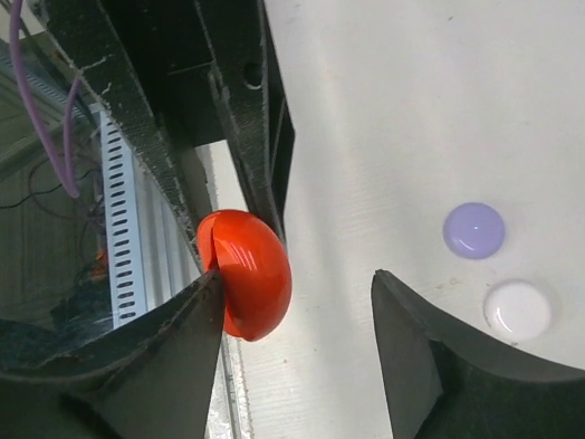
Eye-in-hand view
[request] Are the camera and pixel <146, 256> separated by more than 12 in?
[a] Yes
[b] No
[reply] [a]
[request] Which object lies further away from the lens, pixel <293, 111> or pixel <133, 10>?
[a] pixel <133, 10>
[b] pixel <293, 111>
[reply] [b]
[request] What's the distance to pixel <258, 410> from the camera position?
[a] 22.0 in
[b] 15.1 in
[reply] [b]
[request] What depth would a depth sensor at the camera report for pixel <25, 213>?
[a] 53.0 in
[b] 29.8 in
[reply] [a]
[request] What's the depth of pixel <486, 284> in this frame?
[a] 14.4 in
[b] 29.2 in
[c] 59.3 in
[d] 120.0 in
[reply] [a]
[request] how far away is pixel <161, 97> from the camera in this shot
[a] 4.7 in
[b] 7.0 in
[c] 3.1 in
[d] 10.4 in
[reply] [b]
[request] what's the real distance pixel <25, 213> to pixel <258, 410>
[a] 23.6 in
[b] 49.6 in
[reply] [b]
